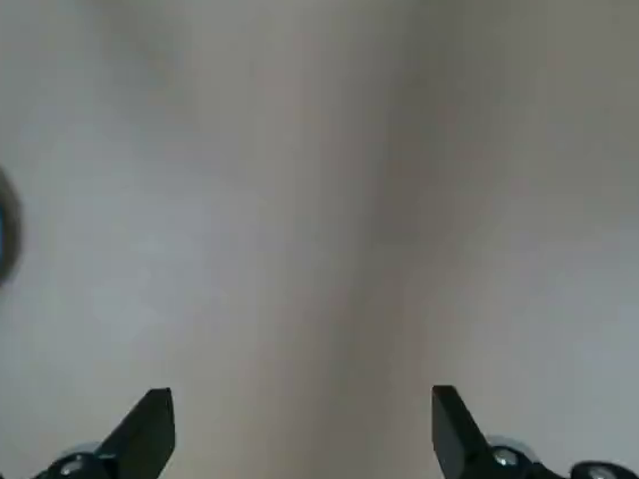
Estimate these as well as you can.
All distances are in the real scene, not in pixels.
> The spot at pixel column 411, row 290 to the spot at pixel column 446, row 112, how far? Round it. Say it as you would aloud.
Eighteen centimetres.
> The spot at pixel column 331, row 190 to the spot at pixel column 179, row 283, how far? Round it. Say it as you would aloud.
Twenty-one centimetres.
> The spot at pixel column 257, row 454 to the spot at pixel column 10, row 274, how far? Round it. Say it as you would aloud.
Thirty-eight centimetres.
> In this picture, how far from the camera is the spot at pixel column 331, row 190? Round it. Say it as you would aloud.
Forty-five centimetres.
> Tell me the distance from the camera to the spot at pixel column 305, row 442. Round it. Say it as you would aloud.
Forty-nine centimetres.
